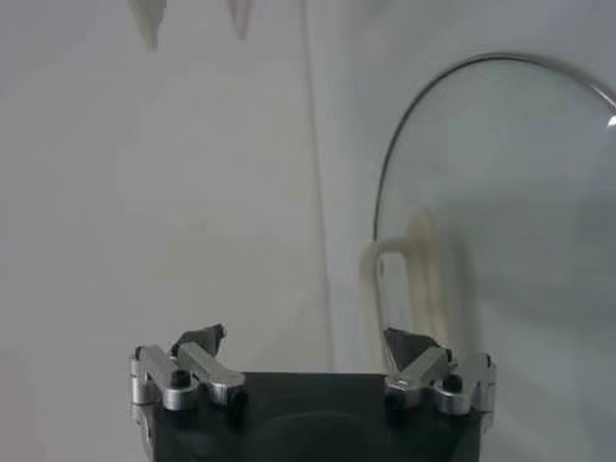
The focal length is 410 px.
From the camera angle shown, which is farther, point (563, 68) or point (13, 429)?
point (13, 429)

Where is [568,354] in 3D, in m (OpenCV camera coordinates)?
(0.127, 0.060, 0.205)

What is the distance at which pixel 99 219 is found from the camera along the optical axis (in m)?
0.544

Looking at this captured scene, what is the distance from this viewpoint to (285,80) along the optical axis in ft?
1.886

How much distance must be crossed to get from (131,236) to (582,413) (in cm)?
52.0

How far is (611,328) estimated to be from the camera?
182 millimetres

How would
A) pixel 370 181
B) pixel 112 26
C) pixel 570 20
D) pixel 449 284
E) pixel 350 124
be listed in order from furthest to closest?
pixel 112 26, pixel 350 124, pixel 370 181, pixel 449 284, pixel 570 20

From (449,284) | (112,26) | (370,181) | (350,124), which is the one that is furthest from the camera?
(112,26)

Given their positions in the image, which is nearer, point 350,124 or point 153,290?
point 350,124

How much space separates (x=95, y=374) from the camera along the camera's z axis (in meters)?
0.557

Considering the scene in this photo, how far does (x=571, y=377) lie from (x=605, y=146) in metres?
0.111

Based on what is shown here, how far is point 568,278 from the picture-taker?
0.655 ft

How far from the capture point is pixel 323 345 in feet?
2.008

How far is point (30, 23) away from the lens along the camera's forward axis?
508mm

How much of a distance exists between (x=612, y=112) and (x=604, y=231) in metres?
0.049

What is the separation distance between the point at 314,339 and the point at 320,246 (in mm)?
137

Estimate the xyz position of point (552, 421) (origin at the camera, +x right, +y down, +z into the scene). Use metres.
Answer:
(0.128, 0.100, 0.220)

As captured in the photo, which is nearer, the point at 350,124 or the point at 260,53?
the point at 350,124

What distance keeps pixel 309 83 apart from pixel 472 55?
352 millimetres

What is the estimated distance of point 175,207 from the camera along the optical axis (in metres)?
0.562

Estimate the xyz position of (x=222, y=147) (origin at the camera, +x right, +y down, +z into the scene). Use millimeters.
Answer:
(-119, -115, 568)

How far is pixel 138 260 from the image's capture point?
0.558 metres

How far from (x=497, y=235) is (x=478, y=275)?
3.4 centimetres
